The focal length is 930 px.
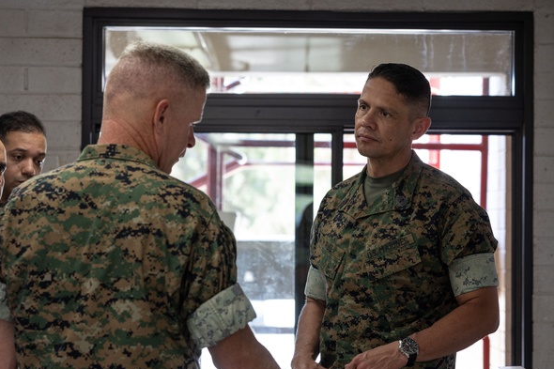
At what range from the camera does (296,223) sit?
4278 millimetres

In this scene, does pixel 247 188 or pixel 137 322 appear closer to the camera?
pixel 137 322

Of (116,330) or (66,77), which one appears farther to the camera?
(66,77)

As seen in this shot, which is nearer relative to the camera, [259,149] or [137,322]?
[137,322]

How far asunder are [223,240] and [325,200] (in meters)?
1.11

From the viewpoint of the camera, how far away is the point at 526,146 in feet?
13.6

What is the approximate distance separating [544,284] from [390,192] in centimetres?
186

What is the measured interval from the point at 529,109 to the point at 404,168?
1.76 meters

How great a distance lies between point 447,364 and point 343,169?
1.85m

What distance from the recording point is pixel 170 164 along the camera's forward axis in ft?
6.12

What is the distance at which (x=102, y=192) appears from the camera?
5.56 ft

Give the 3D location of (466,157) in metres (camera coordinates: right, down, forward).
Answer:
(0.89, -0.13, 4.34)

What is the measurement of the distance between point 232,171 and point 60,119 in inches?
31.5

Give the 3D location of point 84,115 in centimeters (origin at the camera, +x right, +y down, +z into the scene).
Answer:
(-86, -31, 421)

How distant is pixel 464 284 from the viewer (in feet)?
7.83

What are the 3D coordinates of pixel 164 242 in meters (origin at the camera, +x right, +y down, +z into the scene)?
(-0.20, 0.10, 1.66)

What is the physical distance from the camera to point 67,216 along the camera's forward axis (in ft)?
5.51

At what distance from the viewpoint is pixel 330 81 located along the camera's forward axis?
425 cm

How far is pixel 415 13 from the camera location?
4180 mm

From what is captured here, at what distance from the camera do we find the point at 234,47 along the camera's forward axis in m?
4.28

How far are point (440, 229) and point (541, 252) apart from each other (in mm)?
1850
